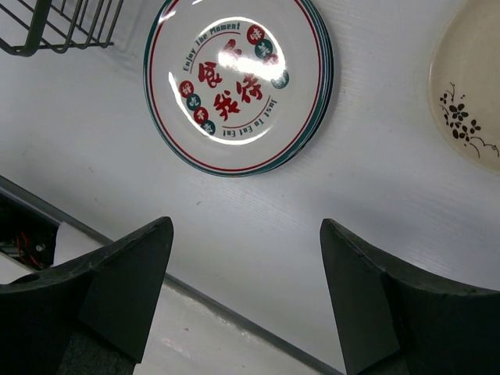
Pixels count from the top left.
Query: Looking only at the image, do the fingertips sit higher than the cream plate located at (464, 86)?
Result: No.
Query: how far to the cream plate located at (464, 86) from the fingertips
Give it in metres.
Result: 0.201 metres.
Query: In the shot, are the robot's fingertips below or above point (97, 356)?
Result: Above.
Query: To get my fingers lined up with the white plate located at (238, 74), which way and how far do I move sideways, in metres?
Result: 0.012 metres to the left.
